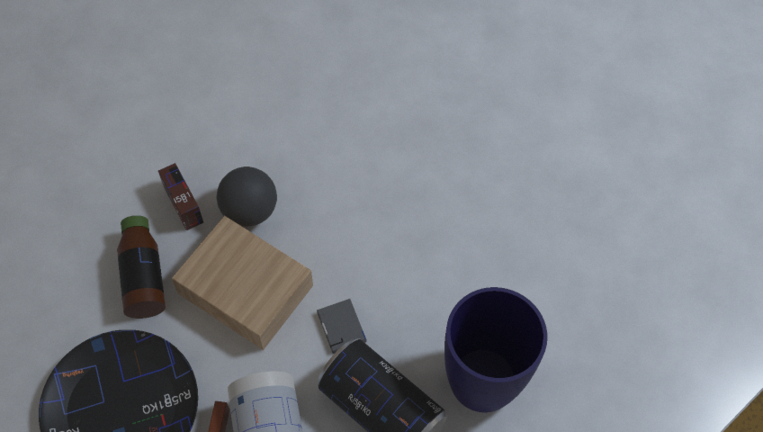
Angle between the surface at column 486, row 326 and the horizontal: 84°
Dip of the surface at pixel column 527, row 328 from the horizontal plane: 87°
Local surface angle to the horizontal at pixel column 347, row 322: 0°
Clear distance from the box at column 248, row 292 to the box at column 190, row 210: 31 millimeters
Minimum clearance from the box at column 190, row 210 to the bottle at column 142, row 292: 33 millimeters
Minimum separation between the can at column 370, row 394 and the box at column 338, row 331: 12 millimeters
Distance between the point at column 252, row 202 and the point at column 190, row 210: 72 millimeters
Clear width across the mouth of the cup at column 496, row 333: 87 millimeters
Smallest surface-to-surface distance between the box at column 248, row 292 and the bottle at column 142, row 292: 12 millimeters
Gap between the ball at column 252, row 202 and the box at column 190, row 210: 20 millimeters
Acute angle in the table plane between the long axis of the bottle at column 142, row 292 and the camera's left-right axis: 78°
